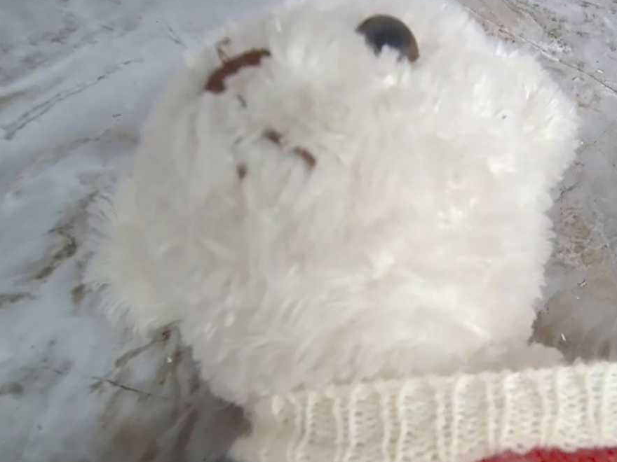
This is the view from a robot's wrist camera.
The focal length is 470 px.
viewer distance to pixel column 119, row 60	0.226 m
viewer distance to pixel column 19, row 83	0.217 m
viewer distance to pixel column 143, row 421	0.159 m
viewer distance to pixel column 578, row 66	0.252 m
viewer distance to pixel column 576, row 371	0.080 m
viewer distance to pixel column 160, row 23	0.237 m
